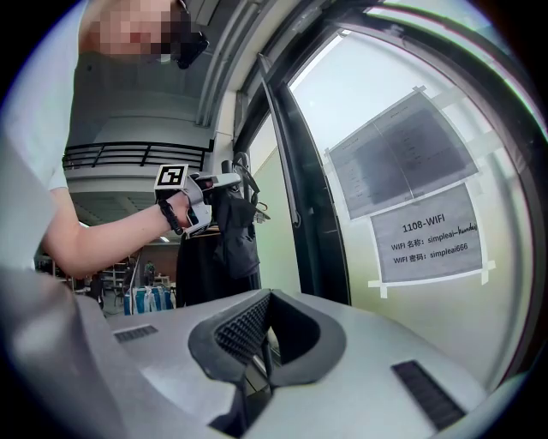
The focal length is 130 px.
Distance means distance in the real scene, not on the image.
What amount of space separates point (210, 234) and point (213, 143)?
1426mm

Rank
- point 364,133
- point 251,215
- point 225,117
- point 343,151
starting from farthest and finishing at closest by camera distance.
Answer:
1. point 225,117
2. point 343,151
3. point 364,133
4. point 251,215

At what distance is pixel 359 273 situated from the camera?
1.225 ft

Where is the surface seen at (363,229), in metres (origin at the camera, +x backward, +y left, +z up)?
(-0.372, -0.289, -0.024)

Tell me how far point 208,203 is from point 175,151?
2883mm

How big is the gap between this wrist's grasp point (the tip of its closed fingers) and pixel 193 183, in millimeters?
241

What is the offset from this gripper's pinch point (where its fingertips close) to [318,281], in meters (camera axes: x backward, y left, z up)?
(-0.353, -0.175, -0.178)

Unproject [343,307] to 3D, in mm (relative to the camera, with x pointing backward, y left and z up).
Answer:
(-72, -47, -58)

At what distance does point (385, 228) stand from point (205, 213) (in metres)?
0.474

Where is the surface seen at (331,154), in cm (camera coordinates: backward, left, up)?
(-47.2, -23.6, 27.6)

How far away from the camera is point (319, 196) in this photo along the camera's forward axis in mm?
518

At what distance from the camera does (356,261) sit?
1.266 feet

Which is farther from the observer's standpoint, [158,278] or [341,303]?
[158,278]

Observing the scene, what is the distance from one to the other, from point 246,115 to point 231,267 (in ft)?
5.301

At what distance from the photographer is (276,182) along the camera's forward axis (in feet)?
2.872

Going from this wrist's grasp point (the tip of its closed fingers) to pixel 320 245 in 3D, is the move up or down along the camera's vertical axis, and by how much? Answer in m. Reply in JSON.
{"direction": "down", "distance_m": 0.044}

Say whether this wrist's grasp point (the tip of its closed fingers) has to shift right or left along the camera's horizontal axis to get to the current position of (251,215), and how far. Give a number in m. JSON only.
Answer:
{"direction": "left", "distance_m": 0.044}

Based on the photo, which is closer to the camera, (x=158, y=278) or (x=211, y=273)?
(x=211, y=273)

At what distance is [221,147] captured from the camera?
4.747 feet

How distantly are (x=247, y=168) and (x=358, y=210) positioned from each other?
0.397 metres

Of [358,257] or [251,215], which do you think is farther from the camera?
[358,257]

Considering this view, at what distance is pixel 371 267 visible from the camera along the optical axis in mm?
341

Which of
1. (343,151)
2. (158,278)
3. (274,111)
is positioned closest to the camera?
(343,151)

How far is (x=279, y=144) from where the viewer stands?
63.8cm

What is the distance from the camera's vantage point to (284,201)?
2.591 ft

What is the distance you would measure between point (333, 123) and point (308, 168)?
23.4cm

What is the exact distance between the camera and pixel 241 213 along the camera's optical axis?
276 millimetres
